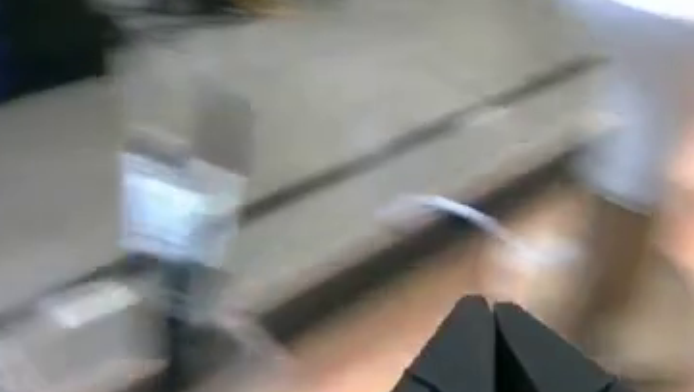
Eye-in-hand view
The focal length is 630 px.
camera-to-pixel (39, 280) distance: 1.52 meters.
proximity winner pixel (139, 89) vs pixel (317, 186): Pixel (317, 186).
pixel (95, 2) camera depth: 2.24 meters.
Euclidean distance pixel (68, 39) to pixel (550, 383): 2.42 meters.
